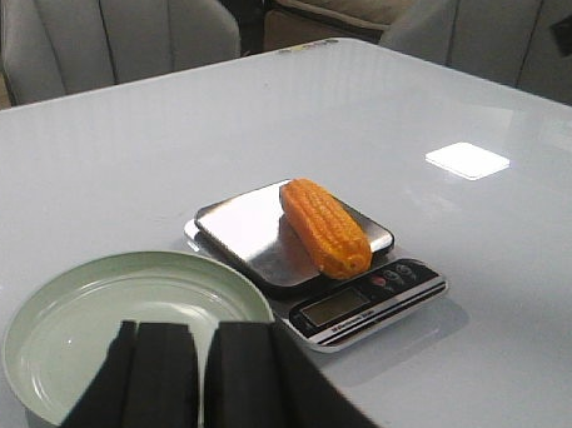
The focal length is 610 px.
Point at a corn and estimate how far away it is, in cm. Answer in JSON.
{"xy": [327, 225], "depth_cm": 47.9}
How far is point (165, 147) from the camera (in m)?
0.782
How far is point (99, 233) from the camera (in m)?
0.614
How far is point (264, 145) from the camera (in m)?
0.780
